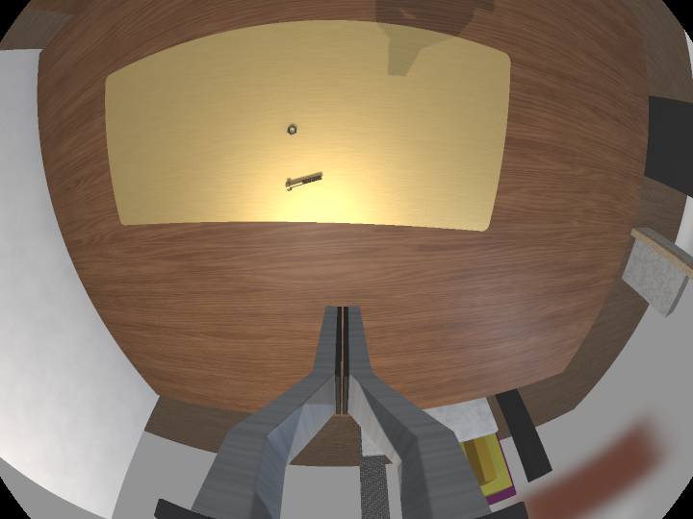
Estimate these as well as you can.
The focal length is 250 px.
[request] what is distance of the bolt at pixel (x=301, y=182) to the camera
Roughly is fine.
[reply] about 28 cm
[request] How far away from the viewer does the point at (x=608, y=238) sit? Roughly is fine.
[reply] about 32 cm
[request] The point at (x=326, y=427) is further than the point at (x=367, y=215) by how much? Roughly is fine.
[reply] about 204 cm
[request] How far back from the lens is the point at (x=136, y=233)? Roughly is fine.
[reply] about 31 cm
